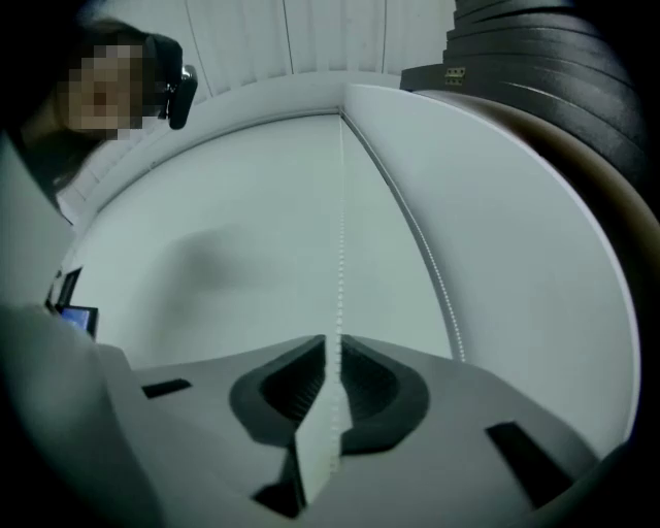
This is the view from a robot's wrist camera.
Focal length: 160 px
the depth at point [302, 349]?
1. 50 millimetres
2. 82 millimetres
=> 2.
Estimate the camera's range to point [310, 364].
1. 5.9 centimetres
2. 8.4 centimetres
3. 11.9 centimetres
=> 2.
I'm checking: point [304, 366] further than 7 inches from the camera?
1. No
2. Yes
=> 1.
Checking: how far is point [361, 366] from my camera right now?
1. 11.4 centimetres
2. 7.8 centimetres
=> 2.
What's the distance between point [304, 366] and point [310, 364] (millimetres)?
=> 7 millimetres
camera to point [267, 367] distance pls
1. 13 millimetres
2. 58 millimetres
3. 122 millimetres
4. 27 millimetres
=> 2.
